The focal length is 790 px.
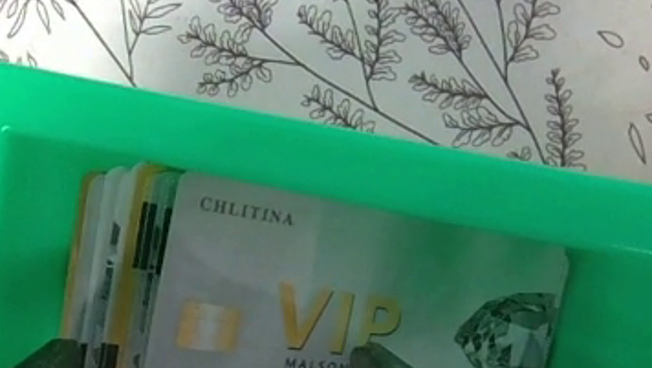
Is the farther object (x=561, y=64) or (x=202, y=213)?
(x=561, y=64)

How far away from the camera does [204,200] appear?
0.452ft

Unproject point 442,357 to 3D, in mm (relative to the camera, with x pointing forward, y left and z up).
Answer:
(158, -22, -34)

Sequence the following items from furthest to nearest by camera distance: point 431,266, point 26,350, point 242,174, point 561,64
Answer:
point 561,64, point 431,266, point 26,350, point 242,174

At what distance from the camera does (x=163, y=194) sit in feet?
0.46

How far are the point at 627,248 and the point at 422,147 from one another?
3.0 centimetres

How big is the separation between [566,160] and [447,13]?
0.140 ft

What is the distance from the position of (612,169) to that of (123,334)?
11.4cm

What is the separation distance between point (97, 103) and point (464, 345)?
0.09m

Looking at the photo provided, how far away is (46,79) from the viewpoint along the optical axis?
0.373 ft

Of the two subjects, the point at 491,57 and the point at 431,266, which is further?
the point at 491,57

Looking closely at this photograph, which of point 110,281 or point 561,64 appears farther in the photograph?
point 561,64

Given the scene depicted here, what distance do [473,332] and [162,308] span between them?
0.06m

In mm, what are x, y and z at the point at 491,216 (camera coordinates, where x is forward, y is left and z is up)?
(110, -22, -5)

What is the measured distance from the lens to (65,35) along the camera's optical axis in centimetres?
19.4

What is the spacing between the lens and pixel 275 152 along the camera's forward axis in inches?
4.39

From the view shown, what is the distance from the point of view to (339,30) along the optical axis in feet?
0.63

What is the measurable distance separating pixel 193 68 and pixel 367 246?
71 mm

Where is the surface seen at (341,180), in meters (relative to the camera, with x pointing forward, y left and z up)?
(0.111, -0.002, 0.000)

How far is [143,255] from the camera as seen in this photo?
0.14m

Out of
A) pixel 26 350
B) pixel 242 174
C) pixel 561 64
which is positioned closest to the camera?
pixel 242 174

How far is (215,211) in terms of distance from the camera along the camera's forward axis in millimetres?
139

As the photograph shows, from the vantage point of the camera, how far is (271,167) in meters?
0.11
